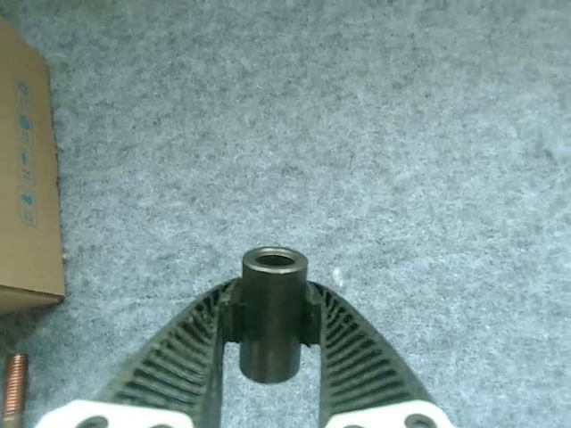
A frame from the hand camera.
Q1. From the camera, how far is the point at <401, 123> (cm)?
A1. Along the camera's viewing axis, the point at <401, 123> is 22.6 cm out.

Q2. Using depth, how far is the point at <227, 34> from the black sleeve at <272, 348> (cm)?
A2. The distance of the point at <227, 34> from the black sleeve at <272, 348> is about 20.7 cm.

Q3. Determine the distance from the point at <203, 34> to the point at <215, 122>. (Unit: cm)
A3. The vector from the point at <203, 34> to the point at <215, 122> has a length of 6.4 cm.

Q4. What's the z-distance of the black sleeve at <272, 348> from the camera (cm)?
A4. The camera depth at the black sleeve at <272, 348> is 11.7 cm.

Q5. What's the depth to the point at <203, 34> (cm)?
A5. The distance between the lens and the point at <203, 34> is 25.5 cm.

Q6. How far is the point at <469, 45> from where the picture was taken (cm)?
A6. The z-distance from the camera to the point at <469, 45> is 23.8 cm.

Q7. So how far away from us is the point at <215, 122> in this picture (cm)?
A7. The point at <215, 122> has a depth from the camera of 23.5 cm.

